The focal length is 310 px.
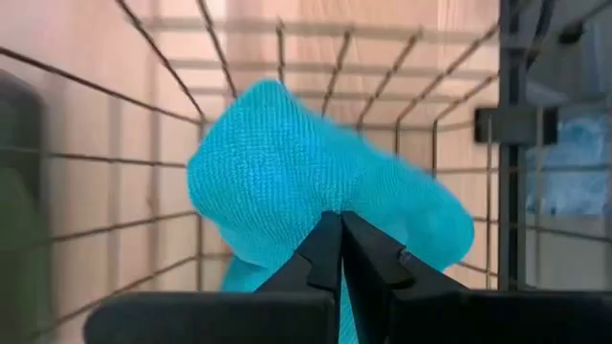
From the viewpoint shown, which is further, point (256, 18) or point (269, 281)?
point (256, 18)

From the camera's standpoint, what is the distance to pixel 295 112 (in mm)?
121

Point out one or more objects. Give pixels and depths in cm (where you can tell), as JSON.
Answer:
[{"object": "teal-blue towel", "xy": [286, 182], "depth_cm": 11.7}, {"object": "wire walls", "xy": [434, 145]}]

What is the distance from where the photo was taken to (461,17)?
0.21m

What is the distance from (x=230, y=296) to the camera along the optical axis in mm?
36

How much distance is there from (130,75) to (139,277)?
12.4cm

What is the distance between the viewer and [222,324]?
0.04m

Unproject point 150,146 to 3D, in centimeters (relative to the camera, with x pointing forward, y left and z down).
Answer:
(19.0, 9.7, -1.8)

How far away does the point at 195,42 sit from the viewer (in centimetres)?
19.3

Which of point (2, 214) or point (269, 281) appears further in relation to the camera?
point (2, 214)

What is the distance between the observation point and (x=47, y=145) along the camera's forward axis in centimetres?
18.4

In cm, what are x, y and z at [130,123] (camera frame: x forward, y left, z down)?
(18.9, 10.9, -3.2)

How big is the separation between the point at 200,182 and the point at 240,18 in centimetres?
13.0

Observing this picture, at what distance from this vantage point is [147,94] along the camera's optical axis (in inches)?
7.49

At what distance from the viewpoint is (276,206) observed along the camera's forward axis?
0.12 meters

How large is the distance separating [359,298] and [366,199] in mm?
47

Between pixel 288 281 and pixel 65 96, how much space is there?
20.2 centimetres

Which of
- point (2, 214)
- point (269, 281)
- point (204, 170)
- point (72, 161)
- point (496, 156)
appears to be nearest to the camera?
point (269, 281)
